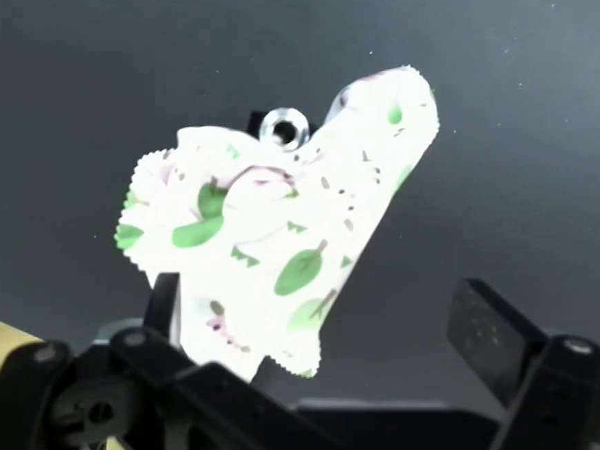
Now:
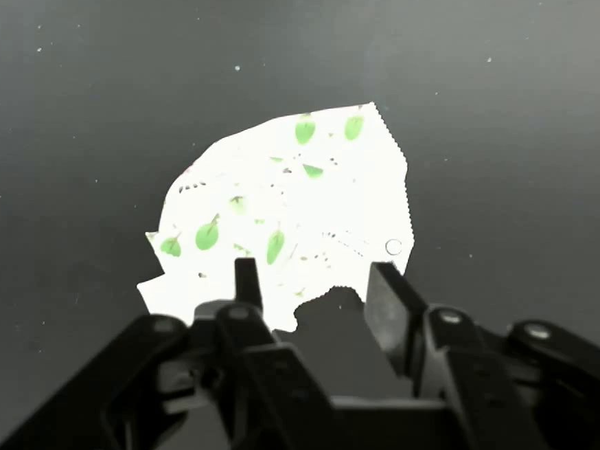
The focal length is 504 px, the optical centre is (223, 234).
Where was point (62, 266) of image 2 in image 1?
[251, 26]
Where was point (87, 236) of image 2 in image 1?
[282, 6]
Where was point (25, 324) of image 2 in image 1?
[201, 68]
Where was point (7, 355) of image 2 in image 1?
[175, 90]
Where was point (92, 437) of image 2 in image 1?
on the gripper
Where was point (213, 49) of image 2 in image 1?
out of view
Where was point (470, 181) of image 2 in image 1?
[593, 59]
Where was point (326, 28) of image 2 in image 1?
out of view
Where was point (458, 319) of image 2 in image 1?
on the gripper
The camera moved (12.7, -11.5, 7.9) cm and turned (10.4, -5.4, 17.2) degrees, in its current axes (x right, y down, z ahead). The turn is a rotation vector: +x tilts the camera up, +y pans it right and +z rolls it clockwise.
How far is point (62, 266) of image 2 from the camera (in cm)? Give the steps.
Same point in image 1: (251, 26)
Lens distortion: small
With the camera's turn undone = (251, 26) rotated by (-10.4, 5.4, -17.2) degrees = (249, 119)
Disparity in x = 249 − 62 = 187 px
Pixels from centre = 249 − 223 = 26 px
Depth = (focal length × move right − pixels from centre × move ahead) / disparity = (504 × 12.7 − 26 × 7.9) / 187 = (6400.8 − 205.4) / 187 = 6195.4 / 187 = 33.1 cm
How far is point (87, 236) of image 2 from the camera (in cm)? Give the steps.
Same point in image 1: (282, 6)
Lens distortion: small
With the camera's turn undone = (282, 6) rotated by (-10.4, 5.4, -17.2) degrees = (271, 93)
Disparity in x = 271 − 87 = 184 px
Pixels from centre = 271 − 223 = 48 px
Depth = (focal length × move right − pixels from centre × move ahead) / disparity = (504 × 12.7 − 48 × 7.9) / 184 = (6400.8 − 379.2) / 184 = 6021.6 / 184 = 32.7 cm
